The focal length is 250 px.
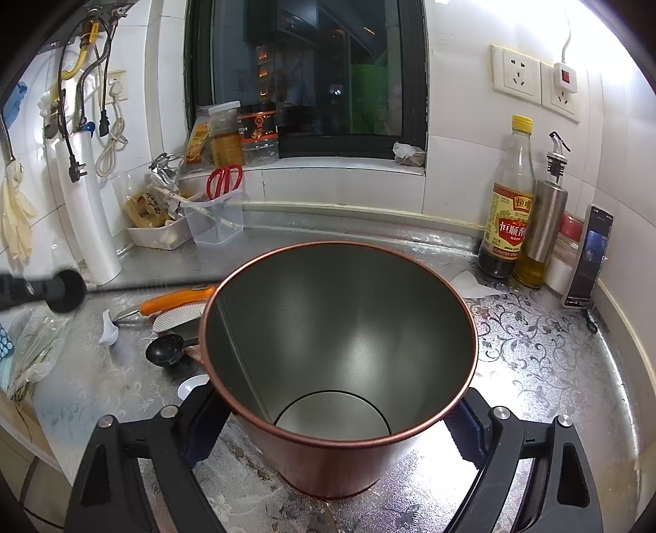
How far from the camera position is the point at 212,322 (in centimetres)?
7.6

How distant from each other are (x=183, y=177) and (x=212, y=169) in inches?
3.57

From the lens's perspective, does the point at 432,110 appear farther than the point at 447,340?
Yes

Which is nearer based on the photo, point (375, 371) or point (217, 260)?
point (375, 371)

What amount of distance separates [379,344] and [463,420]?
0.198 feet

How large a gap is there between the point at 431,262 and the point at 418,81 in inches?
13.31

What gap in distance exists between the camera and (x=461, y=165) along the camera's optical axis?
0.321 metres

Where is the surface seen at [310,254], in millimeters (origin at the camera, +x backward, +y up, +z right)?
(-109, 15, -9)

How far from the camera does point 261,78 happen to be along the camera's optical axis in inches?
16.81

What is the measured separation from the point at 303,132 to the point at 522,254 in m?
0.499

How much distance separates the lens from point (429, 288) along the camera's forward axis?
0.098 metres

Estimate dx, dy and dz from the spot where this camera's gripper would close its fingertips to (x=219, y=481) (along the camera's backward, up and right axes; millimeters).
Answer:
(-3, -106, -84)

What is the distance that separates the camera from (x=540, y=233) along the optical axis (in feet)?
0.886

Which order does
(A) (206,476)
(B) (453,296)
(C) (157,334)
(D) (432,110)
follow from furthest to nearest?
(D) (432,110), (C) (157,334), (A) (206,476), (B) (453,296)

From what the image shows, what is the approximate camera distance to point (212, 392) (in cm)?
7.9

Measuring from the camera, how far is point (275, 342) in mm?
117

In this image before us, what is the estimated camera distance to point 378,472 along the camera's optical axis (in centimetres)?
7.6

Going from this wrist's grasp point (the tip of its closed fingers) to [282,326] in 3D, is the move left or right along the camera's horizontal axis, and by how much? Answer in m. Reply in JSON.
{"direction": "left", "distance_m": 0.024}

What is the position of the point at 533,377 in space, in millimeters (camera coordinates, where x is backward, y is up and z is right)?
(-186, -92, 207)

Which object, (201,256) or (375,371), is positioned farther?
(201,256)

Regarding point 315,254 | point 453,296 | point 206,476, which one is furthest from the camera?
point 206,476

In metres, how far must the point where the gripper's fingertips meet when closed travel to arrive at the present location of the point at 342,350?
0.007

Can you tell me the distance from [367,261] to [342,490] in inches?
4.40

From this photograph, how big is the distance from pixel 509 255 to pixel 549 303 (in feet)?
0.331

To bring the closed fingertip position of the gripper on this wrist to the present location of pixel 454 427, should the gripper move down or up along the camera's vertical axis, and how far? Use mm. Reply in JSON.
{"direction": "down", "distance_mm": 18}

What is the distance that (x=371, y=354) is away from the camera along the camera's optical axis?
0.430ft

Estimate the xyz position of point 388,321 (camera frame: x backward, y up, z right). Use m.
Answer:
(-0.118, -0.016, 0.027)
